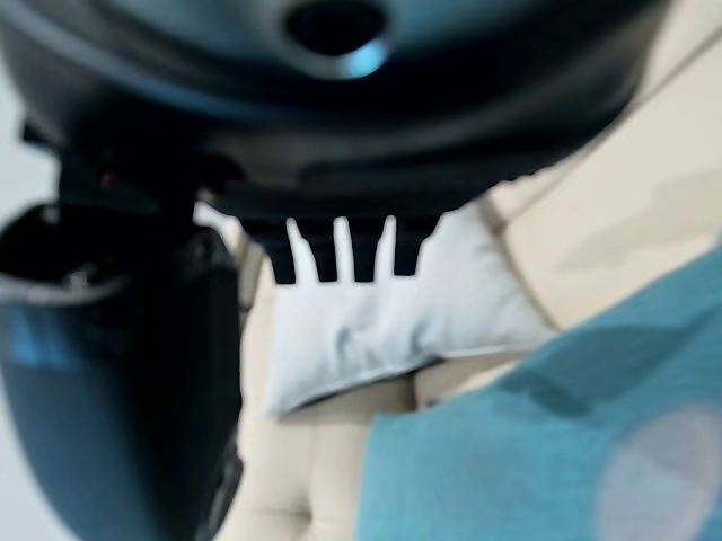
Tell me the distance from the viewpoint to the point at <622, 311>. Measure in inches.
It's about 6.3 in away.
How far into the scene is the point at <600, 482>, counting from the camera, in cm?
It's roughly 13.4 cm from the lens.
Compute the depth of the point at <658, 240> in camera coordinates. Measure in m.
Depth: 0.293 m.
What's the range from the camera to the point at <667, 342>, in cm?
Approximately 13.6 cm.
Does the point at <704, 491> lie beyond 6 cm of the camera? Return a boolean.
True
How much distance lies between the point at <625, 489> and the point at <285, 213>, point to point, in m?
Just about 0.157 m.
